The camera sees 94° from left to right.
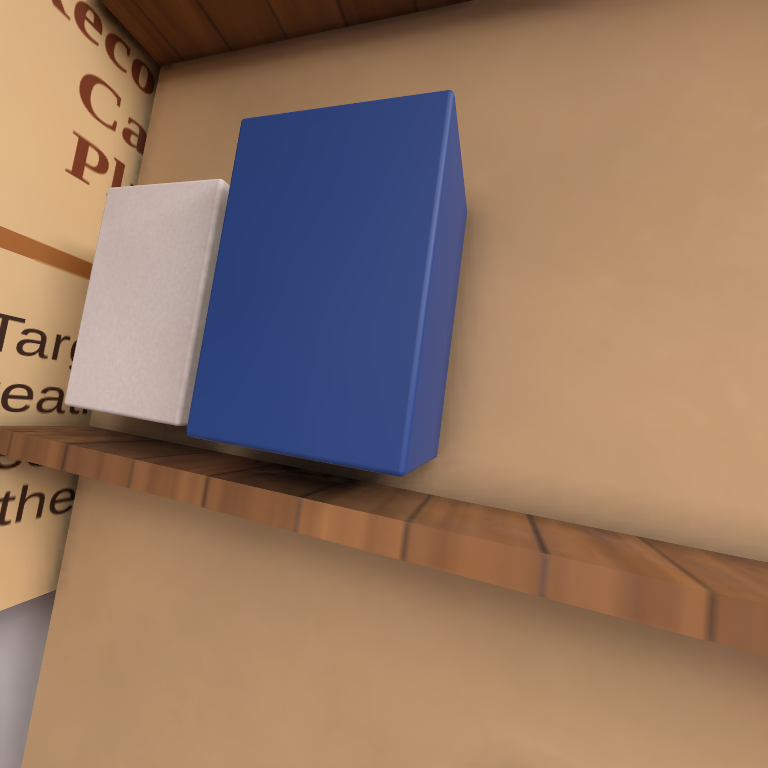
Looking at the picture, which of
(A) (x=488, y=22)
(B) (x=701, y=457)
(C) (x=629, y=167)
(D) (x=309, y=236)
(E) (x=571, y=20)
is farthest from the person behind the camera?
(A) (x=488, y=22)

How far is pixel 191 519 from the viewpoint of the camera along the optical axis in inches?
19.20

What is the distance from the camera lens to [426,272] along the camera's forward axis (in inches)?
10.35

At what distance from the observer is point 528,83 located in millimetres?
421

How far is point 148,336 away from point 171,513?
257 millimetres

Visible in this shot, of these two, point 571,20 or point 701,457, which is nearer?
point 701,457

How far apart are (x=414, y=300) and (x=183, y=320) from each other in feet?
0.90

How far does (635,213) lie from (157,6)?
711mm

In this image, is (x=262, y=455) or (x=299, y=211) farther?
(x=262, y=455)

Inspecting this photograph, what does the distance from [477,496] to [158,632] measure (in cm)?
47.1

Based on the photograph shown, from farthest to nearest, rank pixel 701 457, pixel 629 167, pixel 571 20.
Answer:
pixel 571 20 → pixel 629 167 → pixel 701 457

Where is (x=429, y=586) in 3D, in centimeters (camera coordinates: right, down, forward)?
(5.0, 22.2, 38.9)

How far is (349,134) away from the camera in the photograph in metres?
0.29

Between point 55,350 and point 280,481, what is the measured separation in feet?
1.43

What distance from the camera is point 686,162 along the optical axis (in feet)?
1.19

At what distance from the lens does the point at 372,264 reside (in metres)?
0.28

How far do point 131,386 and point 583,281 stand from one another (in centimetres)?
51.0

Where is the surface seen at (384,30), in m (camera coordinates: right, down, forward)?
(0.001, -0.485, 0.488)

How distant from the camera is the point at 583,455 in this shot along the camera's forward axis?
0.36 meters

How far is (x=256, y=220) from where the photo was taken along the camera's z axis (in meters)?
0.31

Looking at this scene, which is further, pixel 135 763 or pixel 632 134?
pixel 135 763

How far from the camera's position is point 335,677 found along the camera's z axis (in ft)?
1.33

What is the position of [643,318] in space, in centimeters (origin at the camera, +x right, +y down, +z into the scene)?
(26.2, -6.6, 35.9)
